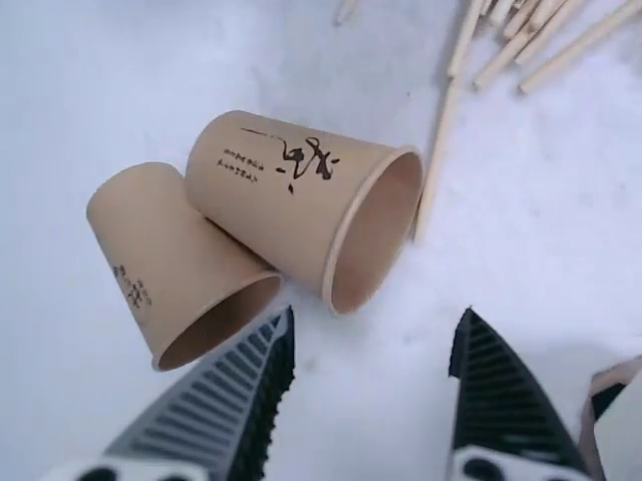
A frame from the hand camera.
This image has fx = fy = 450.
Find the depth of pixel (592, 88).
[A] 176mm [B] 117mm
=> [A] 176mm
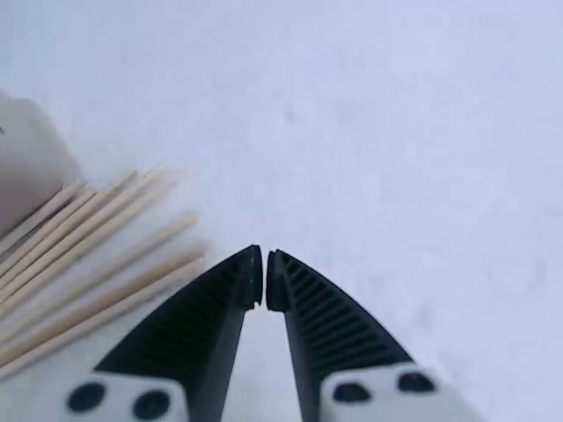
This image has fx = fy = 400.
Find the depth of pixel (381, 17).
[A] 421mm [B] 65mm [C] 121mm [D] 226mm
=> [D] 226mm
